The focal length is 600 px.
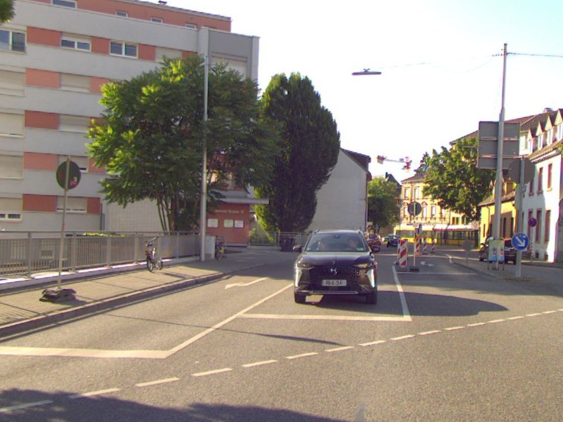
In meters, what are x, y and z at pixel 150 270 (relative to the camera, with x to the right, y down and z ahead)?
(-4.40, 1.93, 20.08)

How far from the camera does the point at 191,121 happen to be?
1186 inches

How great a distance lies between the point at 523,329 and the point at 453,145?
72.2 m

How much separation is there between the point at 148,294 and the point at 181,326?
5462 millimetres

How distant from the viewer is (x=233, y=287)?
55.4 ft

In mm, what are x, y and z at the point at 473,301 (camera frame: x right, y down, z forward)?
(4267, 1955, 13491)

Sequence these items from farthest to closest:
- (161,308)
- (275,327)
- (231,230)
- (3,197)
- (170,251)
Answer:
1. (231,230)
2. (3,197)
3. (170,251)
4. (161,308)
5. (275,327)

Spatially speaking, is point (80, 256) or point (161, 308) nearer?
point (161, 308)

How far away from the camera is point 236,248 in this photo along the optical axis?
1537 inches

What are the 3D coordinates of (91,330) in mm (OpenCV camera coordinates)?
(-3078, 1850, 9627)

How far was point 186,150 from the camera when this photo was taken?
25.9 m

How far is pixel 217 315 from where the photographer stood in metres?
11.2

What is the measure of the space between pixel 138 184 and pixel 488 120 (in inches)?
620

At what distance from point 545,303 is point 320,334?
663cm

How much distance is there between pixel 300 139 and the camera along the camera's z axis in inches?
2210

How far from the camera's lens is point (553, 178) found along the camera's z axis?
41.7m

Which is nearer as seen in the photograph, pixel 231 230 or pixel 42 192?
pixel 42 192

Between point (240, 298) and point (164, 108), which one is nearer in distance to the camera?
point (240, 298)

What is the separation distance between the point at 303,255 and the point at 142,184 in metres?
16.4

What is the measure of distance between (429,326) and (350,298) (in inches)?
172

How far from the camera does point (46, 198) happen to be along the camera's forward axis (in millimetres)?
41425

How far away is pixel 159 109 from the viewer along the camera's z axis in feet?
89.2

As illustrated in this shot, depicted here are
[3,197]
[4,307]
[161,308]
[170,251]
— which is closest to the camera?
[4,307]
